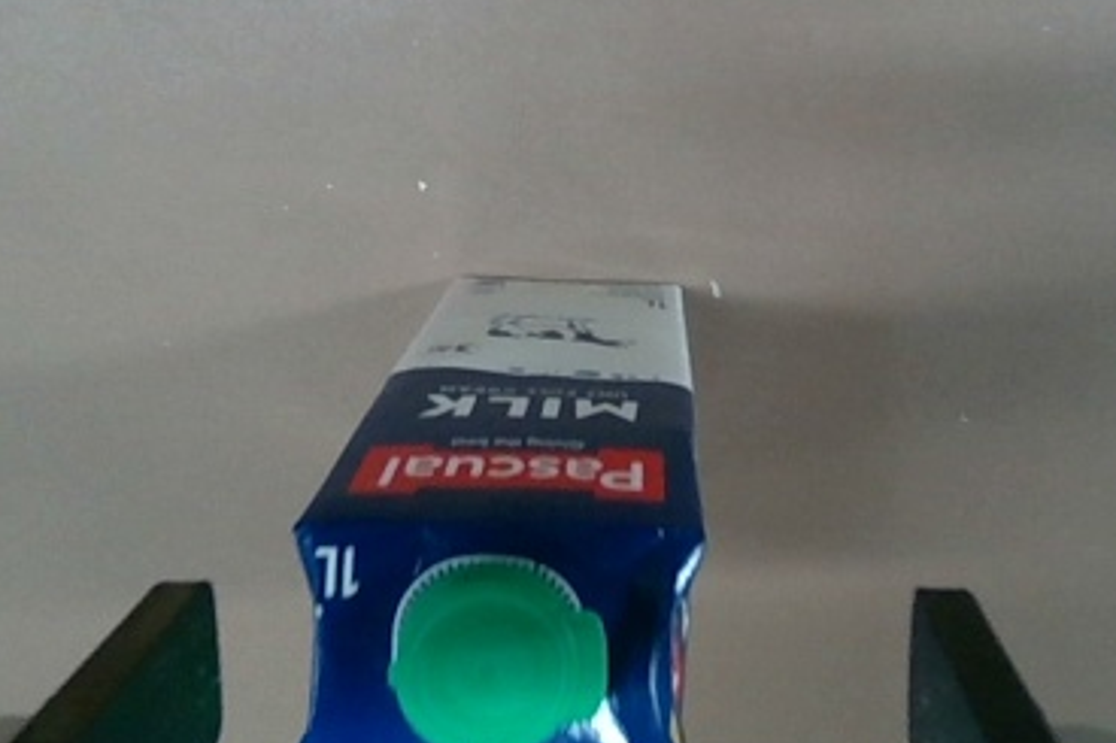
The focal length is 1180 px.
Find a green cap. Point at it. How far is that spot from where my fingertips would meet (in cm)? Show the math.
Where the fingertips would meet: at (563, 657), depth ≈ 16.4 cm
Green cap: at (495, 647), depth ≈ 19.3 cm
Forward = object depth - fingertip depth = 19.3 - 16.4 = 2.9 cm
Right of the fingertips ≈ -1.3 cm
Down from the fingertips ≈ 0.9 cm
Total distance = sqrt(forward^2 + right^2 + down^2) = sqrt(2.9^2 + (-1.3)^2 + 0.9^2) = 3.3 cm
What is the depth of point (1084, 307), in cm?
39.1
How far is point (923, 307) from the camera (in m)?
0.39
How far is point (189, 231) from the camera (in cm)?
38.7
